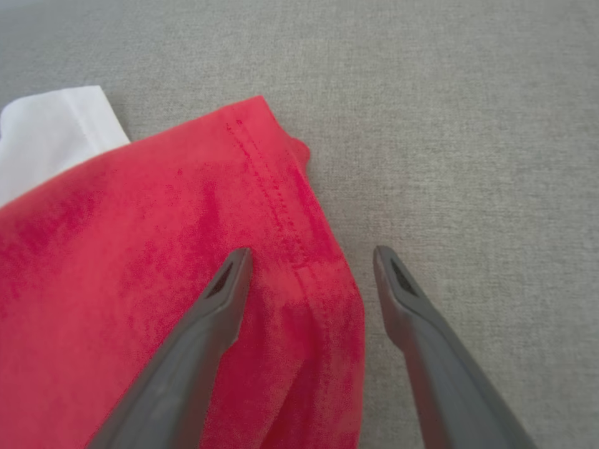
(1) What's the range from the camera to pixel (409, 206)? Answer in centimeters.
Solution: About 12.7 centimeters
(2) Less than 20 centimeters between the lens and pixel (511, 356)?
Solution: Yes
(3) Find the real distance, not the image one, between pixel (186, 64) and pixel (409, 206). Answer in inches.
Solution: About 5.9 inches
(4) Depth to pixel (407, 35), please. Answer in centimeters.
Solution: About 16.5 centimeters
